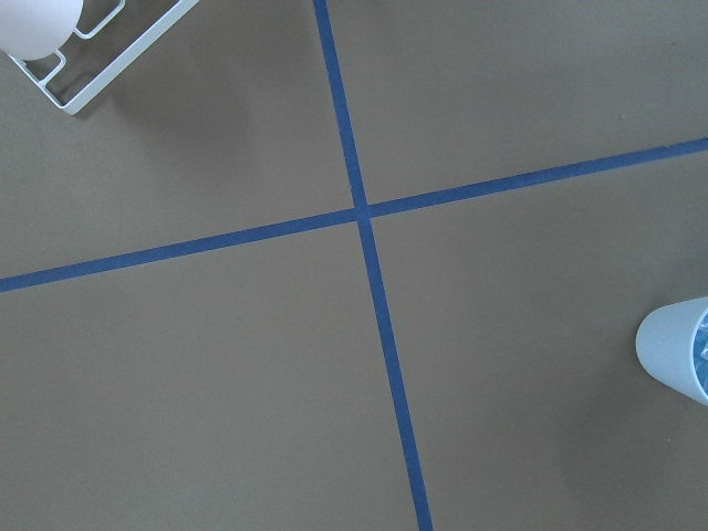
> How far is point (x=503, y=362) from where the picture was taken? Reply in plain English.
About 379 millimetres.
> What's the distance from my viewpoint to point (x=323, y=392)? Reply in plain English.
About 380 millimetres.
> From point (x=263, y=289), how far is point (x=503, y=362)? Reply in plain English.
I get 186 millimetres.
